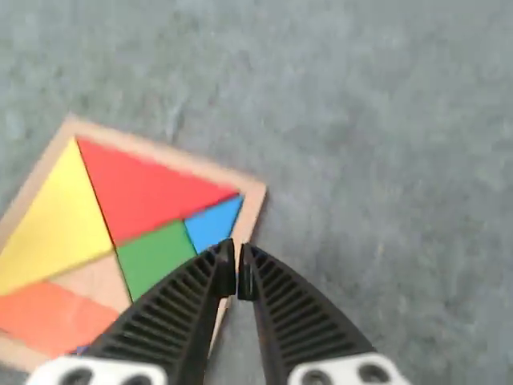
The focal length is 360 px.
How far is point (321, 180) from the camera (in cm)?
21.4
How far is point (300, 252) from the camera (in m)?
0.20
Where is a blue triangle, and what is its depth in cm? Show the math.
Position in the image: (212, 224)
Opposite edges: (189, 237), (238, 211)
Size in the image = √((238 − 189)² + (237 − 211)²) = 55 px
Actual size ≈ 2.9 cm
Distance = focal length × actual size / size in the image = 360 × 2.9 / 55 = 19.0 cm
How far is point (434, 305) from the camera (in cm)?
18.9
